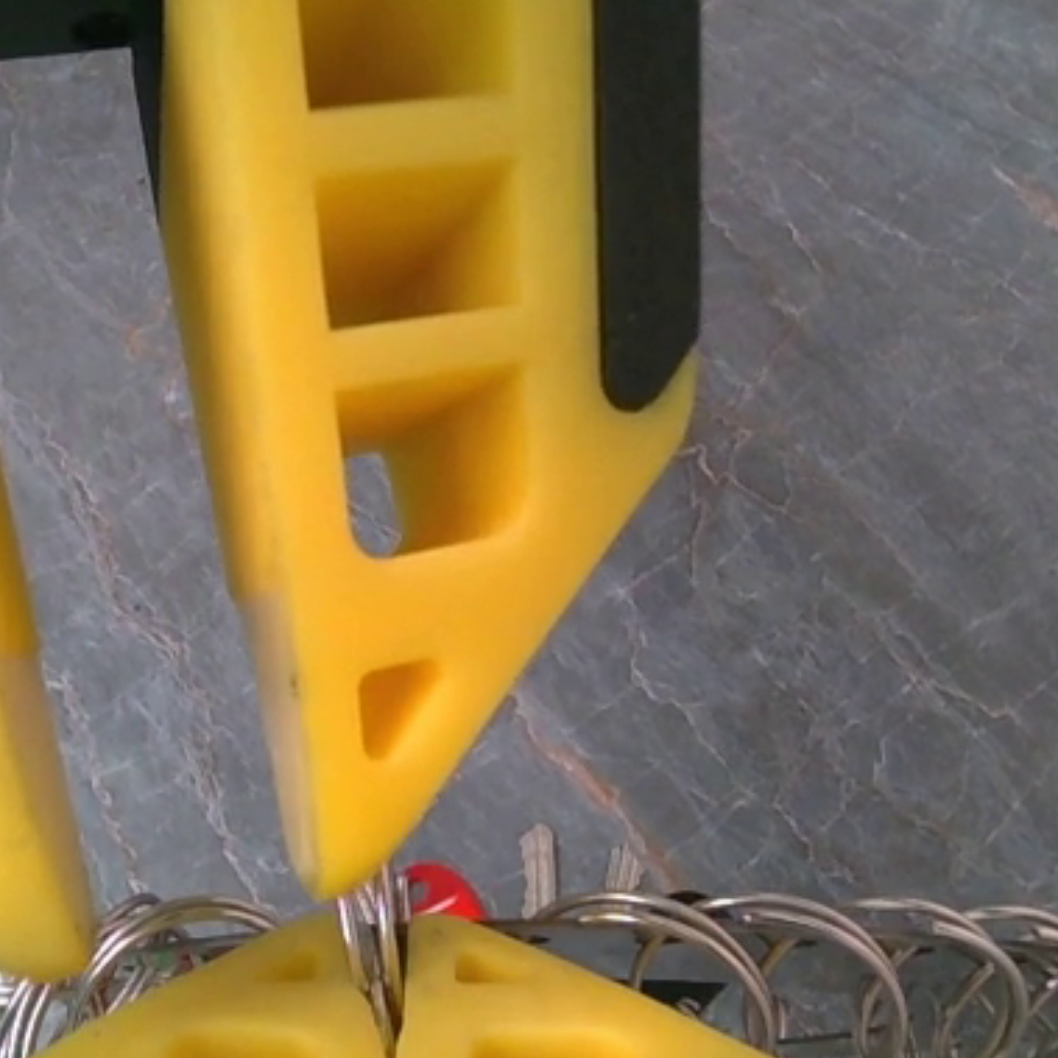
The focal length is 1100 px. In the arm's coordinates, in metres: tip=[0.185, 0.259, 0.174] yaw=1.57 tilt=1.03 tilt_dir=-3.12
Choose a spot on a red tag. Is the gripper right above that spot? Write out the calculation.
Red tag: pixel (442, 886)
Where the gripper would land: (406, 971)
Gap right in the image ≈ 0.002 m
Gap up in the image ≈ 0.053 m
Image right, in the arm's axes = (cos(yaw), sin(yaw)) = (cos(1.57), sin(1.57)) = (0.001, 1.000)
Image up, in the arm's axes = (-sin(yaw), cos(yaw)) = (-1.000, 0.001)
Move = gap right × image right + gap up × image up = 0.002 × (0.001, 1.000) + 0.053 × (-1.000, 0.001) = (-0.053, 0.002) m
Goal = tip + move = (0.185, 0.259) + (-0.053, 0.002) = (0.132, 0.261) m
Length of the move = √((-0.053)² + 0.002²) = 0.053 m
Lined up (within 0.02 m)? 0.053 ≥ 0.02, so no
